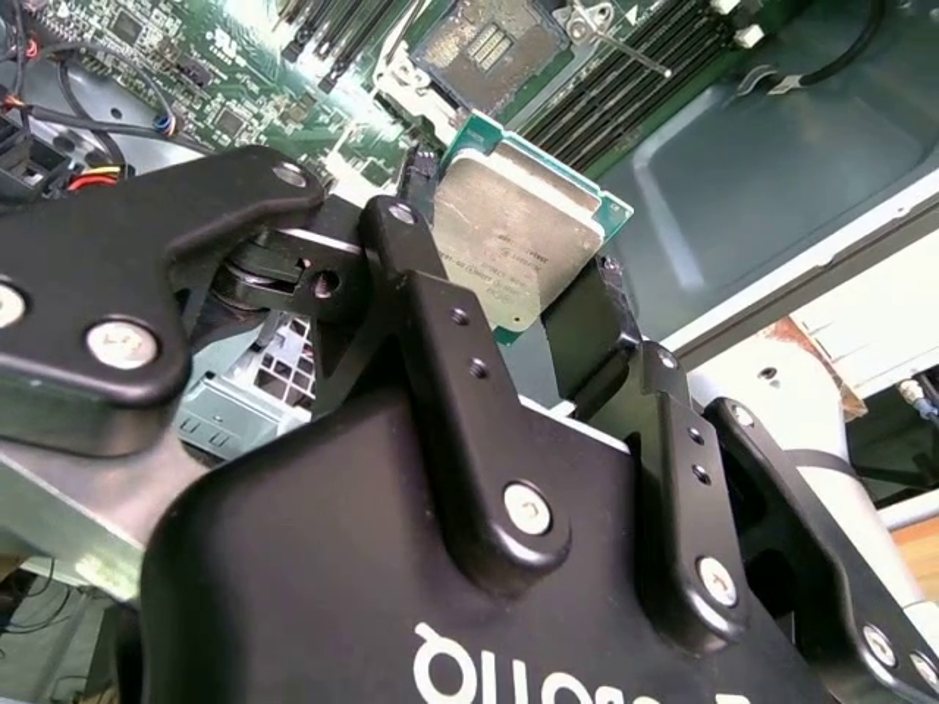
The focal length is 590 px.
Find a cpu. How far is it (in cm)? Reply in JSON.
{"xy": [517, 231], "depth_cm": 14.4}
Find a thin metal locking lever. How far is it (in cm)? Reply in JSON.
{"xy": [638, 53], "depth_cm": 27.5}
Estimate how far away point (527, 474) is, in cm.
7.2
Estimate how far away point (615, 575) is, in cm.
7.7
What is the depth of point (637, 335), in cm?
13.5
